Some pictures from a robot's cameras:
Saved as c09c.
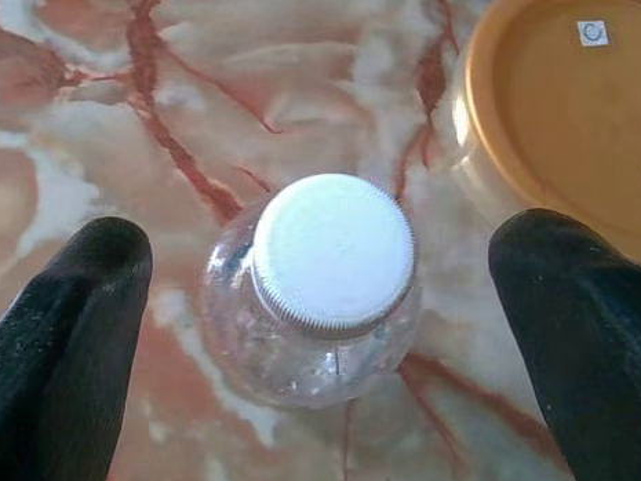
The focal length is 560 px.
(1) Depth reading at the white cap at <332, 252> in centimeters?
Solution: 9.9
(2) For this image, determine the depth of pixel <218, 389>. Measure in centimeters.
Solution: 22.1
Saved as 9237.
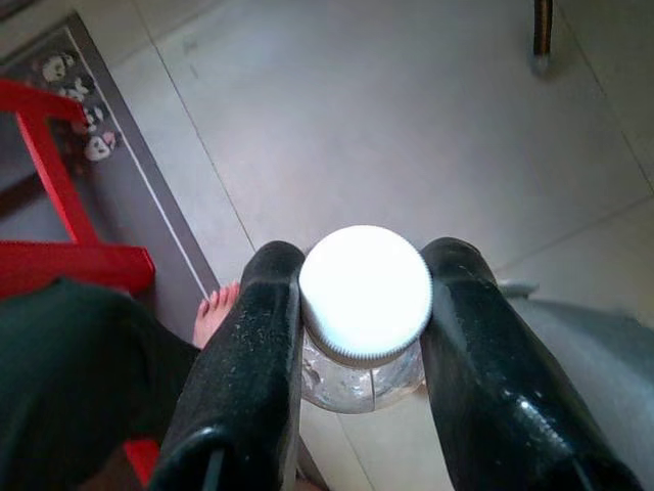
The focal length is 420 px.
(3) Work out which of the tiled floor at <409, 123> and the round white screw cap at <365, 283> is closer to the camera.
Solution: round white screw cap
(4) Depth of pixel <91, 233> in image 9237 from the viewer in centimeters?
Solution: 61.1
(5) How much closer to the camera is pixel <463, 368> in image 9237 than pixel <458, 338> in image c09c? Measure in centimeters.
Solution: 17.7
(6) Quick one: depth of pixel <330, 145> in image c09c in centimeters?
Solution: 26.1
